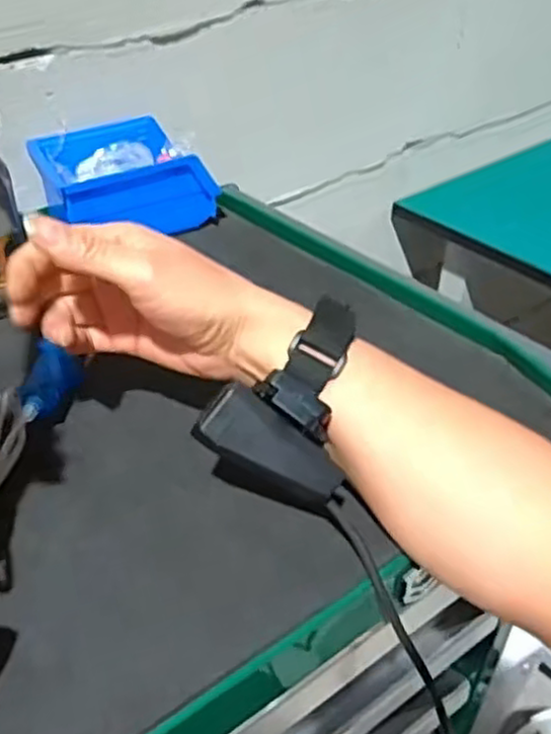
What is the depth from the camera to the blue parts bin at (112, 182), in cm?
63.7
